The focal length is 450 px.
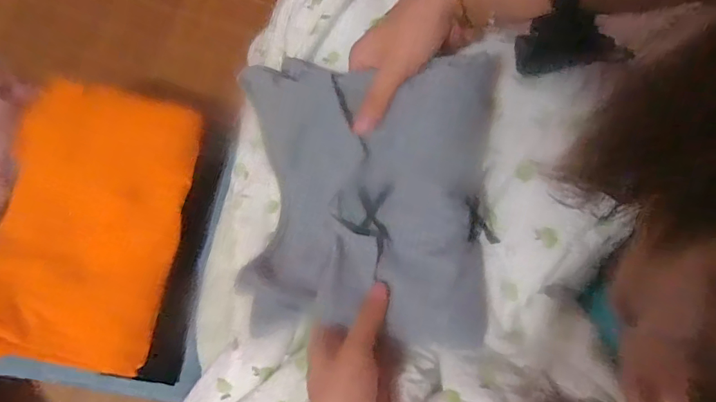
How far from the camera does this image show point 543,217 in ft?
1.210

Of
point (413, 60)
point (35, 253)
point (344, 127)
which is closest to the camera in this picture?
point (413, 60)

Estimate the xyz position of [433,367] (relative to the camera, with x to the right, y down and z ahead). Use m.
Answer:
(0.064, 0.141, 0.384)

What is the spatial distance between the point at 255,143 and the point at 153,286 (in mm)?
188

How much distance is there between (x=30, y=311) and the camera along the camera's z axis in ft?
1.466

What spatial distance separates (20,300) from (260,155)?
0.266m

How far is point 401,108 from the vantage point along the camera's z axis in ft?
1.140

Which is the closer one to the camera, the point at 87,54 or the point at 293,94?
the point at 293,94

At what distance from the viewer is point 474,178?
357mm

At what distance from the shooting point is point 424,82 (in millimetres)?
336

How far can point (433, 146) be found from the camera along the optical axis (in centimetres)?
35.5

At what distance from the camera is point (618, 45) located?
0.363 metres

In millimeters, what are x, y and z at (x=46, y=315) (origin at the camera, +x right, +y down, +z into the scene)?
(-302, 111, 451)

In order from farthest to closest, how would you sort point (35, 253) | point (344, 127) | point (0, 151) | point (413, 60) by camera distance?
point (0, 151)
point (35, 253)
point (344, 127)
point (413, 60)

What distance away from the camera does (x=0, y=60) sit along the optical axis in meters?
0.617

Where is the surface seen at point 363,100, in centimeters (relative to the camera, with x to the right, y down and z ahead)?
(0.5, -7.9, 35.5)

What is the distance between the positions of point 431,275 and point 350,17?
0.771ft

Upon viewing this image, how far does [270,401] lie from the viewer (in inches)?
16.20

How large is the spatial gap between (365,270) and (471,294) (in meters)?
0.089

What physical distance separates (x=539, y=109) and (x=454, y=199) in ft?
0.378

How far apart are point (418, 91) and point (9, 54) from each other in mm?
596

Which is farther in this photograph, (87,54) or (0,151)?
(87,54)

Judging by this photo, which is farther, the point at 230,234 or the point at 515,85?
the point at 230,234
